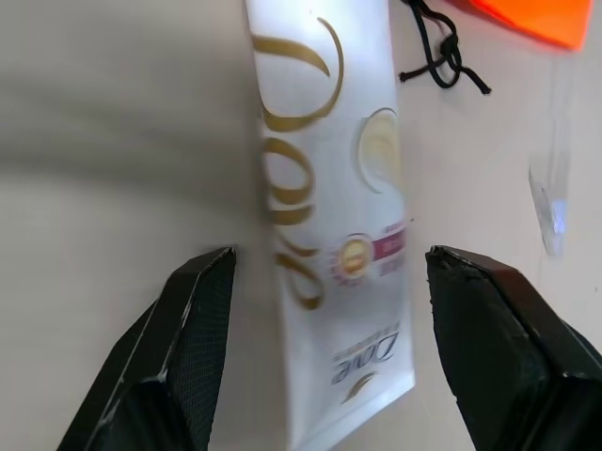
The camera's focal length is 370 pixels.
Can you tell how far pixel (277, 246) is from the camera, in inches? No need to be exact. 4
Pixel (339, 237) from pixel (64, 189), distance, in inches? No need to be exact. 3
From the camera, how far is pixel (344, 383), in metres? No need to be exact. 0.11
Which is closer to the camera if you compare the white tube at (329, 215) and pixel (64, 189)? pixel (64, 189)
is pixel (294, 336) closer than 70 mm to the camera nope
